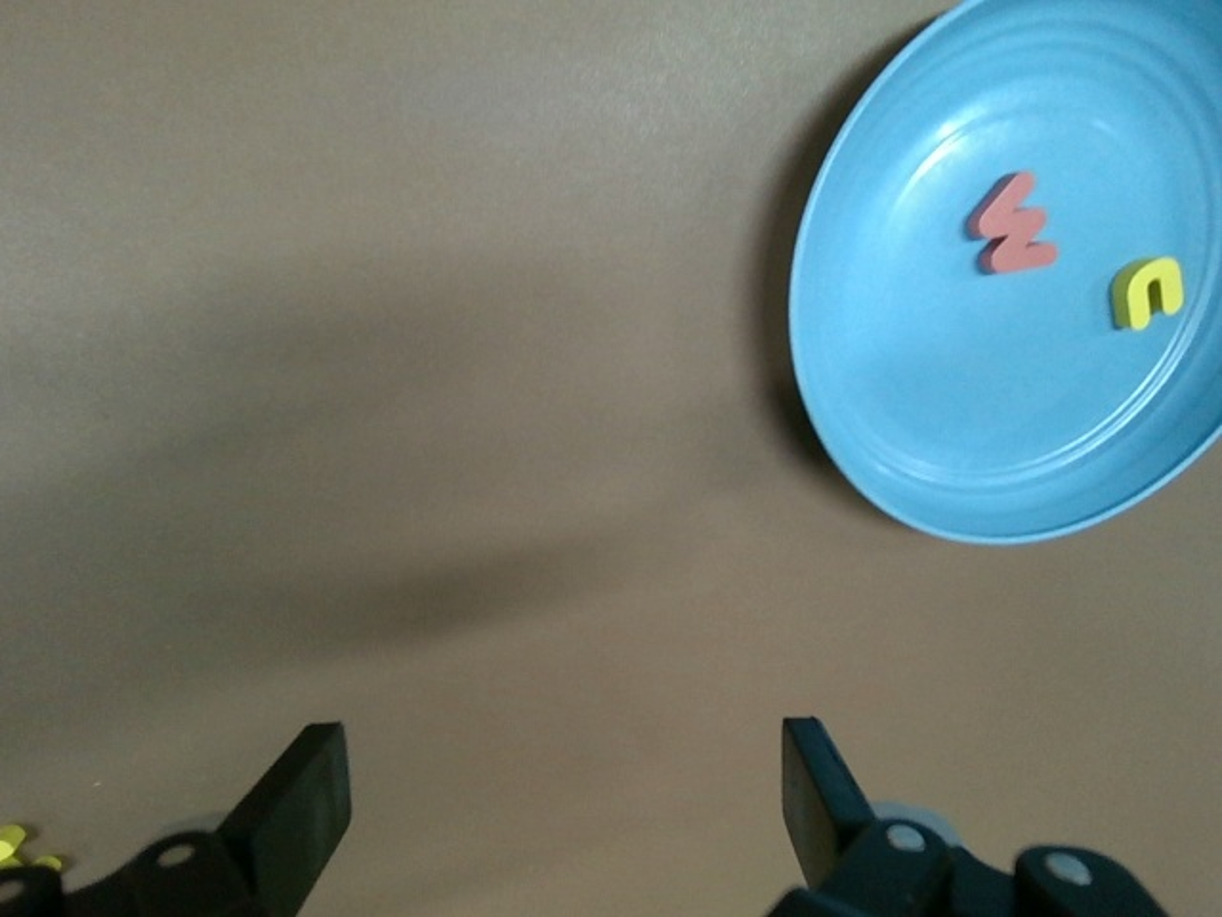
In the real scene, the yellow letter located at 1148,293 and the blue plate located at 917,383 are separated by 0.10 m, point to point.
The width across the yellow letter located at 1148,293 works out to 0.03 m.
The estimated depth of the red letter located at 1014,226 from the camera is 0.26 m.
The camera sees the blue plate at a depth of 0.28 m.
